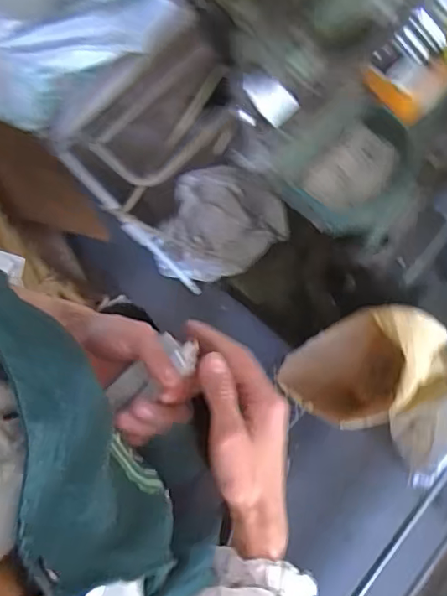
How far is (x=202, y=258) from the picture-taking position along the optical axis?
1378 mm

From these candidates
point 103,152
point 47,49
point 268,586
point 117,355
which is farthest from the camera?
point 103,152

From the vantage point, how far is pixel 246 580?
1.105 ft

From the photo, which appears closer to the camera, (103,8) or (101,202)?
(103,8)

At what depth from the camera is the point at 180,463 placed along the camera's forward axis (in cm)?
47.3

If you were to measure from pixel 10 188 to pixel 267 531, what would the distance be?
1.058 m

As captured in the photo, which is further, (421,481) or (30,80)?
(421,481)

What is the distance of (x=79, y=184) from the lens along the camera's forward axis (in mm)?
1262

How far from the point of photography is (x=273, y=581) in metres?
0.337

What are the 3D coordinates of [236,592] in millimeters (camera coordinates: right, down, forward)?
(9, 186, 329)

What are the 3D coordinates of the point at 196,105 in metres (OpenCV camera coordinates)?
(-0.069, -0.547, 1.547)

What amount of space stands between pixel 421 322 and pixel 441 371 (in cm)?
25.2

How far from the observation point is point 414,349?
1083mm

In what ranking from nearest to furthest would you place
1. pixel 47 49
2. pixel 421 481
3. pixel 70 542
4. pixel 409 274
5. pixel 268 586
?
pixel 70 542 → pixel 268 586 → pixel 47 49 → pixel 421 481 → pixel 409 274

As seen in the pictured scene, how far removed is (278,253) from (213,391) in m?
1.040

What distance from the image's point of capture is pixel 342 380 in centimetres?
123.6

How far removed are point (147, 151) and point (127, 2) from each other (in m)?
0.843

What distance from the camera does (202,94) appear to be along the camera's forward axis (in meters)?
1.570

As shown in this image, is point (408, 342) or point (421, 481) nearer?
point (408, 342)

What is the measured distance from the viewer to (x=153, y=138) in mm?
1515

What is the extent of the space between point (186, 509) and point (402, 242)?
42.59 inches

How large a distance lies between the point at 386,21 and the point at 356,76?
347 millimetres

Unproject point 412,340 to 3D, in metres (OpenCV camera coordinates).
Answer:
(0.389, 0.089, 1.048)
